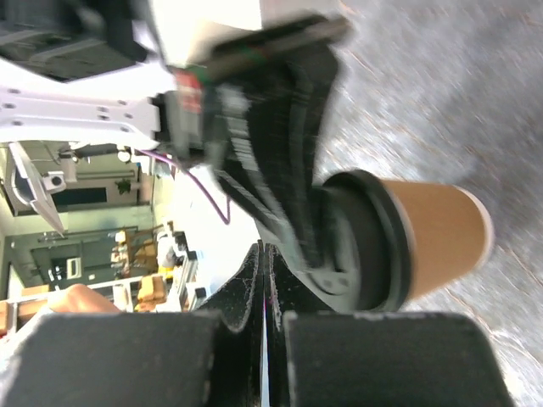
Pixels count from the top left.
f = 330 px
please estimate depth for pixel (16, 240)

around 428.9 cm

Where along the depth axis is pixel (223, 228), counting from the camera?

around 67.9 cm

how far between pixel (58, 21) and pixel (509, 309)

around 30.7 cm

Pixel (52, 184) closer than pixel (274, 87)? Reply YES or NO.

NO

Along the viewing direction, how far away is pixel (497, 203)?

around 20.3 cm

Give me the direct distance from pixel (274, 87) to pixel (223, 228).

around 57.0 cm

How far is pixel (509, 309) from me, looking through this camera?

around 20.2 cm

